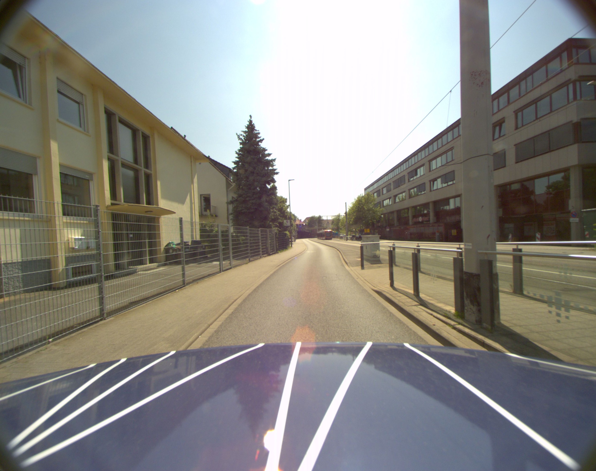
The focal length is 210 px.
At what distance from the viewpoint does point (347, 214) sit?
62.9 m

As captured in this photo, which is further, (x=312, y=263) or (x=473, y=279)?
(x=312, y=263)

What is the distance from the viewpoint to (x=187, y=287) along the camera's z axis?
22.4ft

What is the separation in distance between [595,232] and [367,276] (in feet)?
50.2

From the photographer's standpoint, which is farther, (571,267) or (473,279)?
(571,267)

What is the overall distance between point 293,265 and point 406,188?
1709 inches

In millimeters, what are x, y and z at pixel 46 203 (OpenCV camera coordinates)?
(-7355, -1002, 6088)

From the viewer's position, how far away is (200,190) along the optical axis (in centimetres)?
2146

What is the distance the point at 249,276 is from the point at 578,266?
13.1 meters

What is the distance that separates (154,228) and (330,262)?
1022cm

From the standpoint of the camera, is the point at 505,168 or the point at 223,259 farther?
the point at 505,168

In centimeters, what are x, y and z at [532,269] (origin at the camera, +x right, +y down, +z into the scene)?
(918, 124, 823)

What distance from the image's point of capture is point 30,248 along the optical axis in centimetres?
570

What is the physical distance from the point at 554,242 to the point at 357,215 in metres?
33.3

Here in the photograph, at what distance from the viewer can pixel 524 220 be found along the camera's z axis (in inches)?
1026

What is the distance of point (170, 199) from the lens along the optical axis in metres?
12.1

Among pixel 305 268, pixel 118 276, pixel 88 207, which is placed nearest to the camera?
pixel 88 207

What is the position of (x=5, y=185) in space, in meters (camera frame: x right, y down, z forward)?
(-9.99, -1.77, 7.12)

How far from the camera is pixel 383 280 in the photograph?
763 cm

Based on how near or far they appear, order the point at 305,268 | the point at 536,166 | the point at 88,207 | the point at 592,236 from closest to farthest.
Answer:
the point at 88,207, the point at 305,268, the point at 592,236, the point at 536,166

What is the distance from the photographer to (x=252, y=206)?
18.0 meters

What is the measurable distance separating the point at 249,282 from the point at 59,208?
6.16 meters

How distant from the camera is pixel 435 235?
35.5 metres
